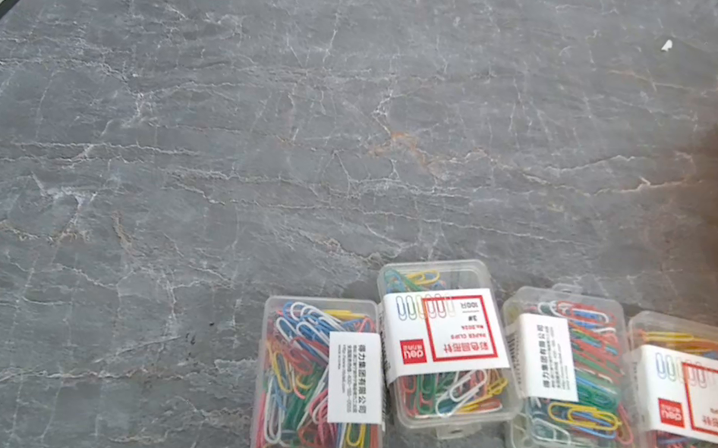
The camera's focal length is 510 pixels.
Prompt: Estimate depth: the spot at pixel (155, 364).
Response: roughly 219 millimeters

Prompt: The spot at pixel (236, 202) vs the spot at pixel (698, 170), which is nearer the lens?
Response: the spot at pixel (236, 202)

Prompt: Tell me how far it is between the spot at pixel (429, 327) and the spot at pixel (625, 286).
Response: roughly 125 millimeters

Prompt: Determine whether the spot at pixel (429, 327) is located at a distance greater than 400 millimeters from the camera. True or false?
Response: false

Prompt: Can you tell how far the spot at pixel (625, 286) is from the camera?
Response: roughly 270 millimeters

